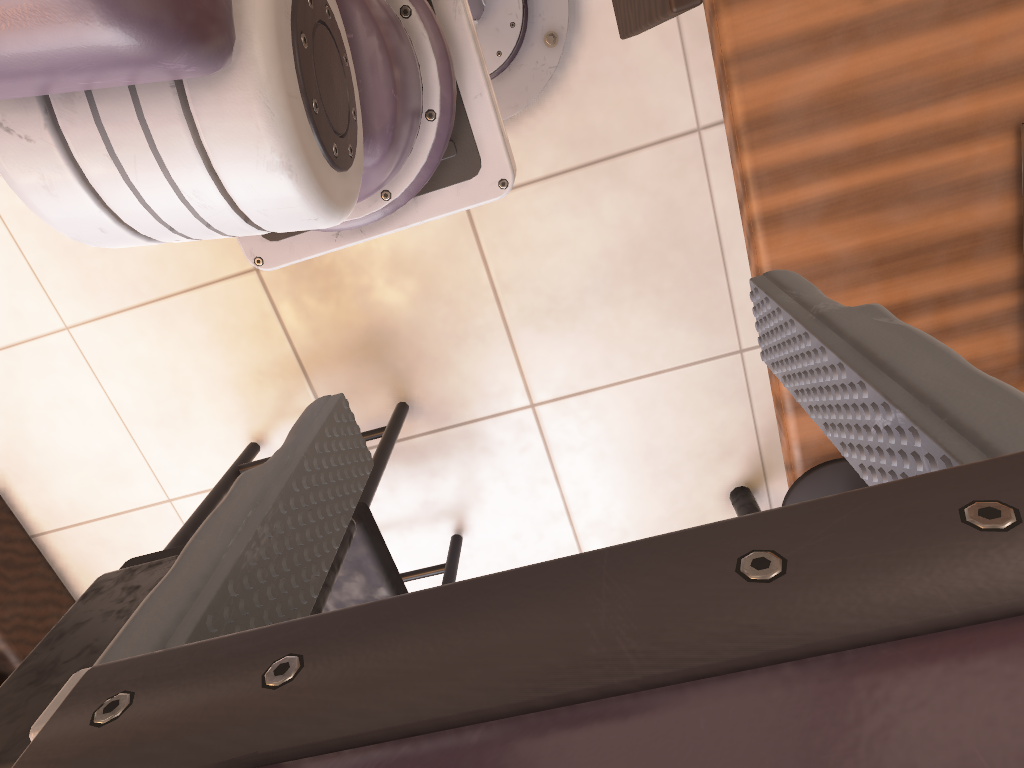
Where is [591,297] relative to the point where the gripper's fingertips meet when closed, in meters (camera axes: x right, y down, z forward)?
(0.151, -0.173, 1.195)

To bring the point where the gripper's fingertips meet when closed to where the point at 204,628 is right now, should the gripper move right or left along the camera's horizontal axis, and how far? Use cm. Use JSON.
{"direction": "left", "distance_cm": 5.9}

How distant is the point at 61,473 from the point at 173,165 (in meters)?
1.750

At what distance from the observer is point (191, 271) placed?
1.393m

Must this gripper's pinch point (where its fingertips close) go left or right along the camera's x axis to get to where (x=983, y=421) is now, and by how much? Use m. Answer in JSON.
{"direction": "right", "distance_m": 0.053}

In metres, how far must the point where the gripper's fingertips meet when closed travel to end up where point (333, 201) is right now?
0.082

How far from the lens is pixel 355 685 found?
67mm

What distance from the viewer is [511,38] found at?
1.099 m

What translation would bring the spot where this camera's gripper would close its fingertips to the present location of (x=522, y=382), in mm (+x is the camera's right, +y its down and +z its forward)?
(12, -1, 1278)

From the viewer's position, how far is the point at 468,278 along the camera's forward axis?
1.375 meters

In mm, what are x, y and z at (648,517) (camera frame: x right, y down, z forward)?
(317, 310, 1589)

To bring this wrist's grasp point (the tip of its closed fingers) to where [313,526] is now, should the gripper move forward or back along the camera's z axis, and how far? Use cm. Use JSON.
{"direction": "back", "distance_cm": 3.4}

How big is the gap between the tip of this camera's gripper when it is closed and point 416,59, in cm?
18.5

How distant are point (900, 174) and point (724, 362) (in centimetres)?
88.0

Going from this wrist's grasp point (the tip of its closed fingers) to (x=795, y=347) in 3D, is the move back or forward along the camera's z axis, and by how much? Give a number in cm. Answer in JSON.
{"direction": "back", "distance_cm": 4.0}

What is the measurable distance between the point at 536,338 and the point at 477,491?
0.400m

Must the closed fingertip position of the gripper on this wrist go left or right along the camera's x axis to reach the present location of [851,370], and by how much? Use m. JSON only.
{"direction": "right", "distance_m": 0.048}

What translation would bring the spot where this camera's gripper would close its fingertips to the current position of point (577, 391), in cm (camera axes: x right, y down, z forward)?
(13.0, 1.8, 128.1)

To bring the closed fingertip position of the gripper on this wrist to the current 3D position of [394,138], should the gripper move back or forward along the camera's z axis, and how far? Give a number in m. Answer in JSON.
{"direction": "forward", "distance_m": 0.076}

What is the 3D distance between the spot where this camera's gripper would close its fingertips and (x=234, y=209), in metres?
0.100
